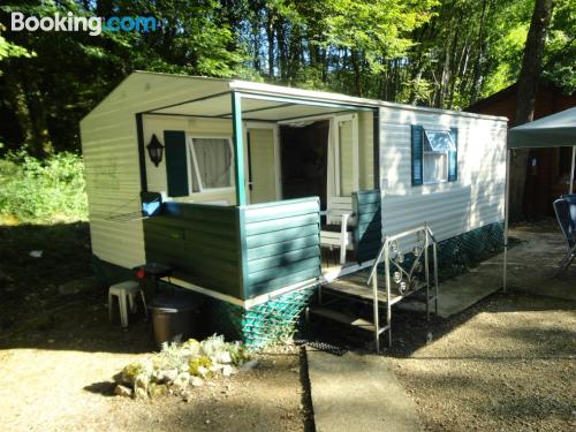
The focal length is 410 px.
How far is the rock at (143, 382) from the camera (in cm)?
348.4
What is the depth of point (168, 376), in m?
3.574
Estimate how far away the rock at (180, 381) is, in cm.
358.2
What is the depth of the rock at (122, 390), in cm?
351.0
